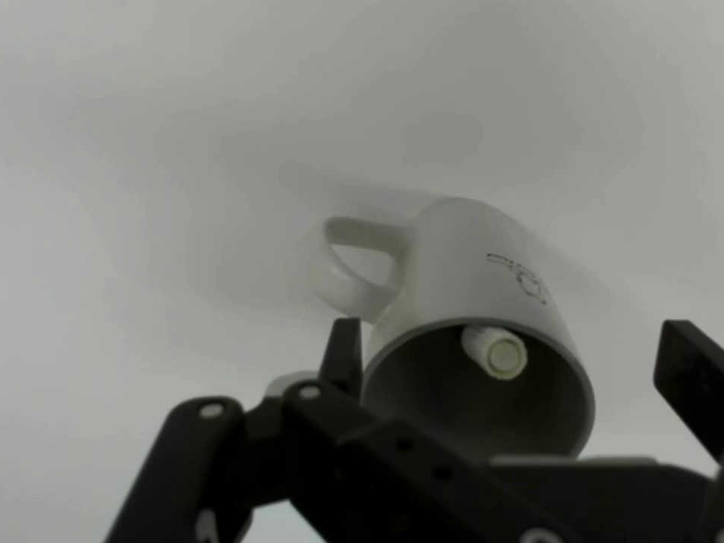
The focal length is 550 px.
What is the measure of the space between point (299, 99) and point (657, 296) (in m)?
0.215

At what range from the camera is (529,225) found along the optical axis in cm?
28.1

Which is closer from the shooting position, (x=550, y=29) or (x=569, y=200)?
(x=550, y=29)

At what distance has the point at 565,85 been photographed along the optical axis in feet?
0.807

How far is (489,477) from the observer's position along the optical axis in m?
0.082

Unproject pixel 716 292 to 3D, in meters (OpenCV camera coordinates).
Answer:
(0.193, 0.012, 0.286)

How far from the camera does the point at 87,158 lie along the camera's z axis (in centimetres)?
29.4

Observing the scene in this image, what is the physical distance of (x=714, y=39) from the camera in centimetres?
22.9

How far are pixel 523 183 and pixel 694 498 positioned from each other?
0.206m

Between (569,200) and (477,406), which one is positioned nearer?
(477,406)

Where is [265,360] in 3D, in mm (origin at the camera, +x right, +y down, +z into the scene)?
(-58, 54, 344)

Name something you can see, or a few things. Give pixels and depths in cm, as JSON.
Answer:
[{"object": "marker", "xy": [495, 351], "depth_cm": 16.3}]

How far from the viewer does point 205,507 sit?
87 mm

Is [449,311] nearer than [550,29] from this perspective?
Yes

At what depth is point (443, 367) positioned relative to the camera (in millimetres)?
270

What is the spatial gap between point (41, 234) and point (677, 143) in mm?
333

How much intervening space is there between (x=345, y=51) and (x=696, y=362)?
0.637ft

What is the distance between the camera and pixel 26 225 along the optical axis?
31.8 cm
